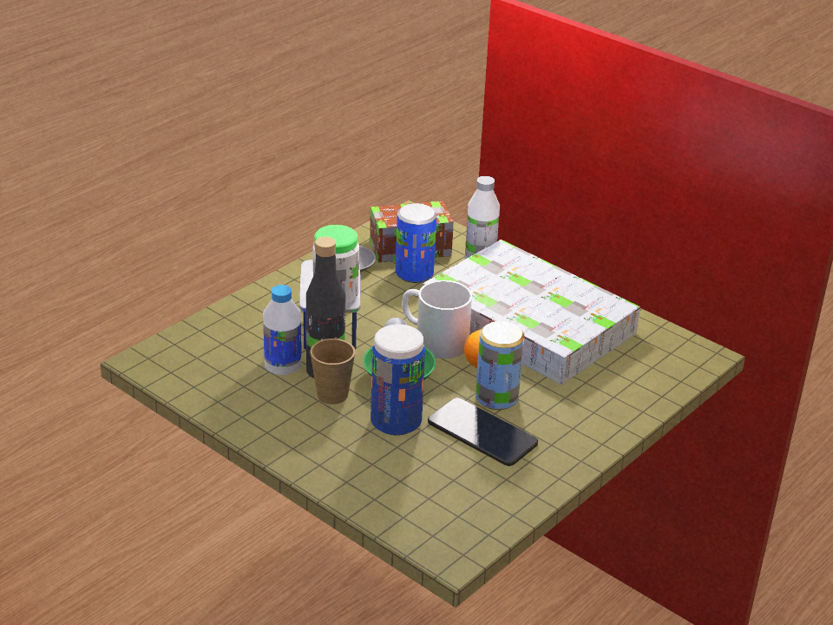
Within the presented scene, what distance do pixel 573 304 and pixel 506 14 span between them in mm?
634

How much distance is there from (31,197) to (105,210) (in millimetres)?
242

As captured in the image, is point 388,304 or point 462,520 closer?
point 462,520

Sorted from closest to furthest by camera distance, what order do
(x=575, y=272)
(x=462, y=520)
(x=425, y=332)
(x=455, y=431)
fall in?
(x=462, y=520)
(x=455, y=431)
(x=425, y=332)
(x=575, y=272)

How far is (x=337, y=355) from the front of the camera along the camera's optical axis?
217.0cm

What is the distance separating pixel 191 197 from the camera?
436.7cm

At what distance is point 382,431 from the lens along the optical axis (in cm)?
209.9

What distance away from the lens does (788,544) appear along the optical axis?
3179mm

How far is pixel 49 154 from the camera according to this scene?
456.0cm

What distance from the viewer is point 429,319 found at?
2.234 meters

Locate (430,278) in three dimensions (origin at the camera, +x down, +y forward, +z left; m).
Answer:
(-0.059, 2.461, -0.025)

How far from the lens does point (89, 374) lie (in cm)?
360.7

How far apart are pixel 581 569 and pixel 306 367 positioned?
1.120 meters

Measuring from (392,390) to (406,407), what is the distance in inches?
1.51

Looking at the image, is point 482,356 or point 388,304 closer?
point 482,356

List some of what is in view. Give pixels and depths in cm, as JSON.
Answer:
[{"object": "mug", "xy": [442, 316], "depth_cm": 222.2}, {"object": "box", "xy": [544, 308], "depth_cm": 229.9}]

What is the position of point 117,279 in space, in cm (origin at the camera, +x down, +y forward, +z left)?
(-9.2, 397.6, 82.8)

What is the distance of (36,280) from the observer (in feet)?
12.972
